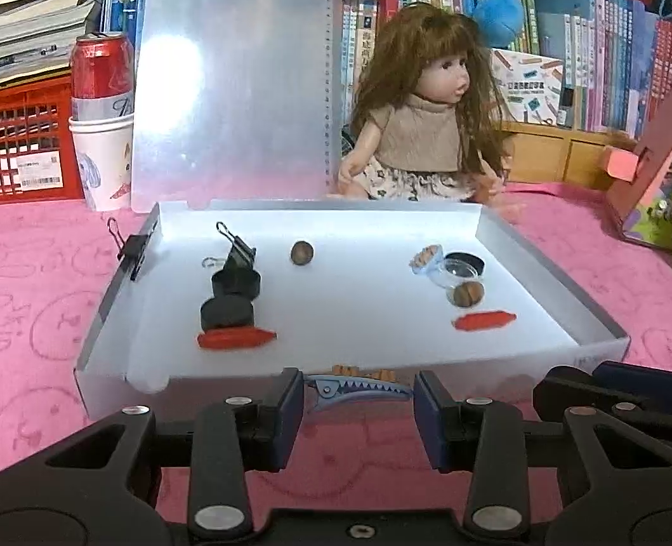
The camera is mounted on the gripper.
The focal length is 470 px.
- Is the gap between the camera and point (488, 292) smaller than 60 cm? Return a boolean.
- true
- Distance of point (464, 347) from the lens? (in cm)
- 28.8 cm
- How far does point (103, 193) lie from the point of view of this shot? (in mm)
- 454 mm
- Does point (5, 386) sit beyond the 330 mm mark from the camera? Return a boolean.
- false
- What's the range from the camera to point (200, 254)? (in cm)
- 37.5 cm
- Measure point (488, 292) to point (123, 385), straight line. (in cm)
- 26.7 cm
